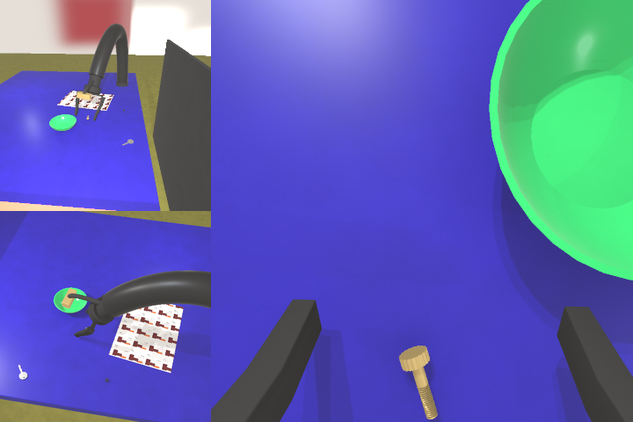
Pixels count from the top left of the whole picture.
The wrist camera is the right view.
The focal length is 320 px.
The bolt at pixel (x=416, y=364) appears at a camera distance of 5.0 inches.
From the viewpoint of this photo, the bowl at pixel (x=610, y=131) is 5.9 inches away.
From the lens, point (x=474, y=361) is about 5.5 inches away.
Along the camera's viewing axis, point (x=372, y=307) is 5.5 inches out.
